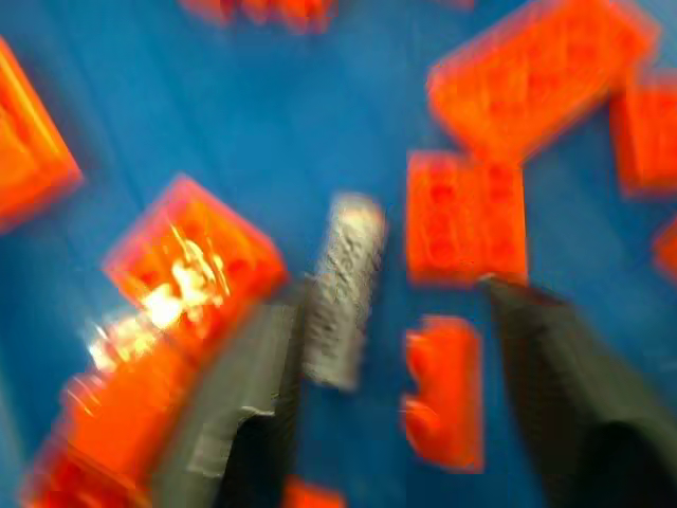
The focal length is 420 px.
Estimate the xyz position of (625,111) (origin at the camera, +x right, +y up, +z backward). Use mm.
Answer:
(89, 43, -126)

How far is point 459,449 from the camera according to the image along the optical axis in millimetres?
104

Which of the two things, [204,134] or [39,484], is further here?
[204,134]

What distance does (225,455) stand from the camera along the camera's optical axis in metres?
0.058

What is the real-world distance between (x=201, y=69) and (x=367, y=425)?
0.425ft

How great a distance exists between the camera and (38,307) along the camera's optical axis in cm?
12.1

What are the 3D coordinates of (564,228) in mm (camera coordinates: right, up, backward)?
(70, 8, -126)

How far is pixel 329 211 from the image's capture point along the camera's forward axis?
5.10 inches

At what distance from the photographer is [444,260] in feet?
0.376

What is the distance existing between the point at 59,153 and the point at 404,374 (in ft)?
0.406

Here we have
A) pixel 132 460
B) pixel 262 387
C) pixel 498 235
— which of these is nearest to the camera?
pixel 262 387

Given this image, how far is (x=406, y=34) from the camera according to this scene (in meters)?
0.147

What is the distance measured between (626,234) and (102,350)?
158 mm

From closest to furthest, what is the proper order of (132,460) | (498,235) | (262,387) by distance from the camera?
(262,387) < (132,460) < (498,235)

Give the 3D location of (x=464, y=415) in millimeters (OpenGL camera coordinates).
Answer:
(33, -41, -105)

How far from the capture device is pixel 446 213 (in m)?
0.118

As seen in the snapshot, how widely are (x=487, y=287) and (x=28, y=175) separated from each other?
0.137 meters

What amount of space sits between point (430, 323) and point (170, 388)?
0.227ft

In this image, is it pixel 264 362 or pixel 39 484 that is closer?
pixel 264 362

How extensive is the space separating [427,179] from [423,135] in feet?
0.073

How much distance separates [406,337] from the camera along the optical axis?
11.6 centimetres

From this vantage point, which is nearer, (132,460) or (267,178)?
(132,460)

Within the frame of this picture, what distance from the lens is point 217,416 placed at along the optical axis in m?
0.062
